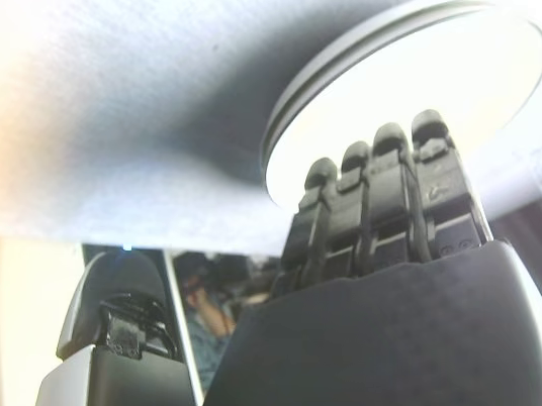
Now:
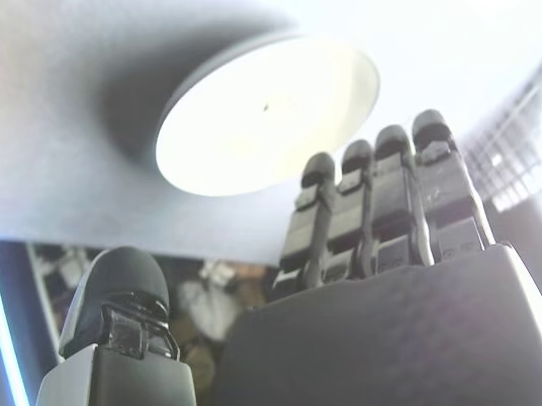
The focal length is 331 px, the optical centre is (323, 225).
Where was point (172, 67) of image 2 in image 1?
[279, 66]
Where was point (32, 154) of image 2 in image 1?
[148, 171]
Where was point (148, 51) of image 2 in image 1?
[252, 50]
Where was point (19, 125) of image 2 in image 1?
[133, 144]
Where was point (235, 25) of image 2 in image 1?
[351, 4]
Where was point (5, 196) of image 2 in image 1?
[129, 211]
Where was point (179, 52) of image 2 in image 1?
[286, 46]
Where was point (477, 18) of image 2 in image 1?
out of view
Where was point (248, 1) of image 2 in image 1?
out of view
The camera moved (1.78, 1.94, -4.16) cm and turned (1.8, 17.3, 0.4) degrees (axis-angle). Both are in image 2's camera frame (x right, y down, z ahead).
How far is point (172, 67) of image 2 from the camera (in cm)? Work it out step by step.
Same point in image 1: (279, 66)
Lens distortion: small
Corrected for the turn = (279, 66) rotated by (-1.8, -17.3, -0.4) degrees = (170, 65)
Parallax in x = 170 - 172 = -2 px, too small to triangulate
Estimated depth ≈ 21.2 cm
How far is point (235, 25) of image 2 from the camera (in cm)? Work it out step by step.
Same point in image 1: (351, 4)
Lens distortion: small
Corrected for the turn = (351, 4) rotated by (-1.8, -17.3, -0.4) degrees = (249, 15)
Parallax in x = 249 - 235 = 14 px
Pixels from centre = 249 - 323 = -74 px
Depth = (focal length * move right - pixels from centre * move ahead) / parallax = (331 * 1.78 - (-74) * (-4.16)) / 14 = (589.18 - 307.84) / 14 = 281.34 / 14 = 20.1 cm
